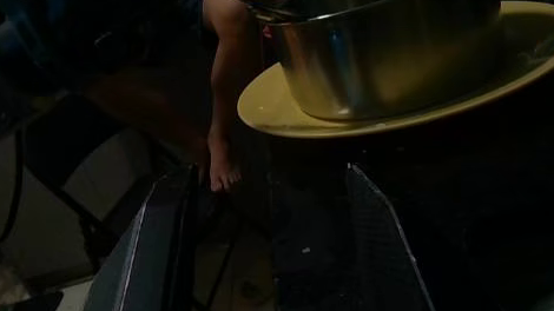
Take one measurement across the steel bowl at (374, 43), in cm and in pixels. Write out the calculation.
True span ≈ 12.1 cm
Edges: (284, 70), (499, 6)
Span in pixels = sqrt((499 - 284)^2 + (70 - 6)^2) = 224 px
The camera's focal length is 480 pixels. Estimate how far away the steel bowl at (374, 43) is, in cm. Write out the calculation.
Distance = focal length * true span / span in pixels = 480 * 12.1 / 224 = 25.9 cm
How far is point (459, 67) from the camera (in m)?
0.251
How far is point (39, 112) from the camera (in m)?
0.296
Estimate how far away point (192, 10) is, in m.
1.070
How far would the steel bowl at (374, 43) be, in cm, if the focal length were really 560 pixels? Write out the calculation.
Distance = focal length * true span / span in pixels = 560 * 12.1 / 224 = 30.2 cm
